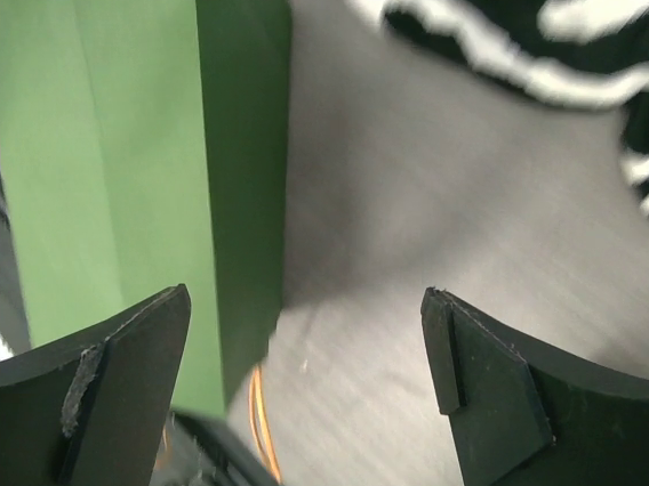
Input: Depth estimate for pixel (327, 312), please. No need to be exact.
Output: 0.38 meters
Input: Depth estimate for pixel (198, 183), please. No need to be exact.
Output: 0.19 meters
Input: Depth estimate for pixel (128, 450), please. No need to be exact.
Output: 0.10 meters
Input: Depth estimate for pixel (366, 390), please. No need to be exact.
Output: 0.38 meters
